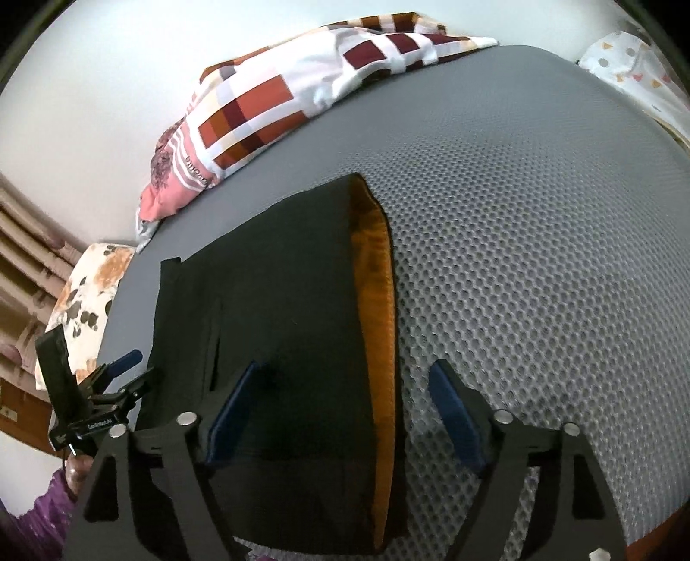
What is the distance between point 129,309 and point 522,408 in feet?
2.160

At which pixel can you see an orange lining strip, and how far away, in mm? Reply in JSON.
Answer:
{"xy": [379, 302], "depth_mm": 139}

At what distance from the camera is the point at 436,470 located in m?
0.098

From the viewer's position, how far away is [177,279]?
235 mm

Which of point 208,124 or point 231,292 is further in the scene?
point 208,124

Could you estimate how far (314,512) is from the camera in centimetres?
8.3

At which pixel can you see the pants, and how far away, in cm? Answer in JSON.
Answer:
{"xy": [281, 302], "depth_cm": 13.8}

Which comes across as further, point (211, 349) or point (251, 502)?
point (211, 349)

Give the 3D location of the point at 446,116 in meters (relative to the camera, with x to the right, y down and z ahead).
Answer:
(0.103, -0.176, 0.209)

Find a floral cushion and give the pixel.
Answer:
(90,285)

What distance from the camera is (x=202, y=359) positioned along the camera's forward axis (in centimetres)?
17.2

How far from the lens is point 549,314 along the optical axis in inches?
4.07

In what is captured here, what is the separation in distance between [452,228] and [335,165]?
0.155m

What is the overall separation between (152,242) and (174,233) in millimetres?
186

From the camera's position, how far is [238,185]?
1.223ft

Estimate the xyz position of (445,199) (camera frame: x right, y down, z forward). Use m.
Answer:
(0.070, -0.065, 0.167)

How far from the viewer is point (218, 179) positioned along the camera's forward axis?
0.416 metres

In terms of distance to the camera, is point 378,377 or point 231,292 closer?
point 378,377

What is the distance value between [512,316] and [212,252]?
21.5 centimetres

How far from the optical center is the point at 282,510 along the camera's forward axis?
8.5cm
